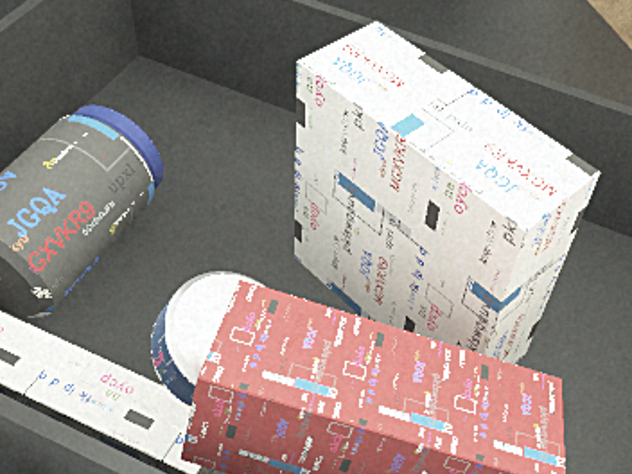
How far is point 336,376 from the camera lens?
0.410m

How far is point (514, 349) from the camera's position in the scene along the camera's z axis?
55.4 cm

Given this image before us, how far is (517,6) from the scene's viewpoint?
2.895ft

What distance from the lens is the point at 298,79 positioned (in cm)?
50.7

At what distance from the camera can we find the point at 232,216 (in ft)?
2.190

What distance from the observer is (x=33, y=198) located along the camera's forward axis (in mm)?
556

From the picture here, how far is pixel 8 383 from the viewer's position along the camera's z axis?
0.521 m
